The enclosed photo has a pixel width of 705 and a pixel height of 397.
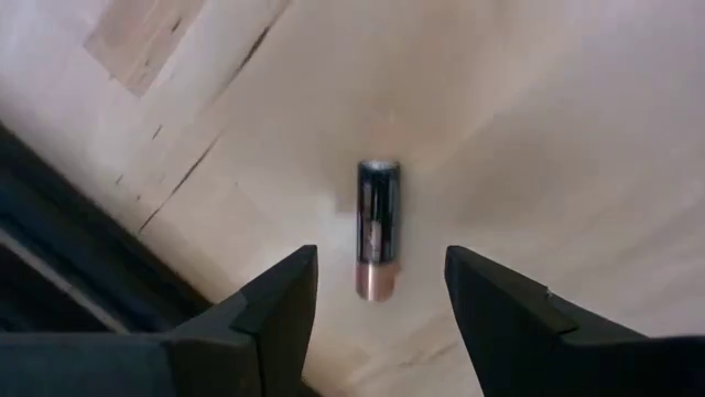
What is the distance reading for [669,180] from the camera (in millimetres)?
114

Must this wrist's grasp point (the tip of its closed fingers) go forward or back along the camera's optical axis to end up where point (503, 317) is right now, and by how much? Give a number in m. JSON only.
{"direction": "back", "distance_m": 0.035}

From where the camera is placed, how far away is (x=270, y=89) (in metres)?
0.13

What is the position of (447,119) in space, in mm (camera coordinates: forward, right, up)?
(120, 31, 28)

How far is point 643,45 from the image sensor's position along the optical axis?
4.02 inches

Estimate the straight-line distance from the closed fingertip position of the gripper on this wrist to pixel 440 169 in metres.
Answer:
0.04

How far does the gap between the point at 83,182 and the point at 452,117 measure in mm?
160

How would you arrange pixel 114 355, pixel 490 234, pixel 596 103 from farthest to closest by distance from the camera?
1. pixel 490 234
2. pixel 596 103
3. pixel 114 355

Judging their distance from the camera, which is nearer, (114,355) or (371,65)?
(114,355)

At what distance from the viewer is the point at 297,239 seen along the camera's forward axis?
0.15 metres

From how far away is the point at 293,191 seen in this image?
0.462ft

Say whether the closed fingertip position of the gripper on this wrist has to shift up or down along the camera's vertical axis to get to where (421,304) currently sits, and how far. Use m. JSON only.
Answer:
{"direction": "down", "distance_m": 0.024}

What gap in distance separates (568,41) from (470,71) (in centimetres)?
2.9

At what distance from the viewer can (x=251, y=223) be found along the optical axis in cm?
15.0

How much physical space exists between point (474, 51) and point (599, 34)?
0.115 feet

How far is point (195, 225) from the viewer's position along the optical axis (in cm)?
15.6

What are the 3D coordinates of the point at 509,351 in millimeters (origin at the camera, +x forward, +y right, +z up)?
(73, 32, -31)

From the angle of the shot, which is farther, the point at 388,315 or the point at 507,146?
the point at 388,315

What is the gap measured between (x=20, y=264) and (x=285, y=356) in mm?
159

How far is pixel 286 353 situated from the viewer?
73mm

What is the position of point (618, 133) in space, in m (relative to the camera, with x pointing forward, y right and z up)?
(0.112, 0.084, 0.021)

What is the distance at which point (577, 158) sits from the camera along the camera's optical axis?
117mm

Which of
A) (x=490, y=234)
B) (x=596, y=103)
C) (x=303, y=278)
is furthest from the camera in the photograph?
(x=490, y=234)

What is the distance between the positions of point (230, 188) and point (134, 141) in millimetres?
44

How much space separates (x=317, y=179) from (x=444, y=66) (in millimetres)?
60

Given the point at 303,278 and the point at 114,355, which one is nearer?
the point at 114,355

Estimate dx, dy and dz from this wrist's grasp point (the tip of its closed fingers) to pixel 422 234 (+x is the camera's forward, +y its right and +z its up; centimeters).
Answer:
(2.8, 1.6, 0.6)
